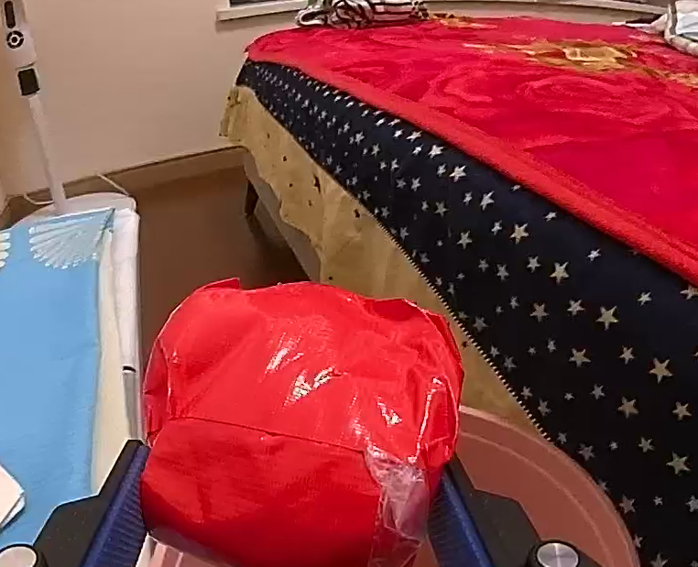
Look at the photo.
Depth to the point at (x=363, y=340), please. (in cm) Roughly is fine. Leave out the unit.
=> 12
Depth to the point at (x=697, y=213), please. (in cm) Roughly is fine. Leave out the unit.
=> 25
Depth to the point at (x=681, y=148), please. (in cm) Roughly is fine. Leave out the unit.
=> 32
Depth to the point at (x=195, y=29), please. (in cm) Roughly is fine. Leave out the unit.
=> 149
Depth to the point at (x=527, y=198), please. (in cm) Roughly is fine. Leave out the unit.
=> 32
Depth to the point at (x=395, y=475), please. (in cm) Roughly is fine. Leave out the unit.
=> 10
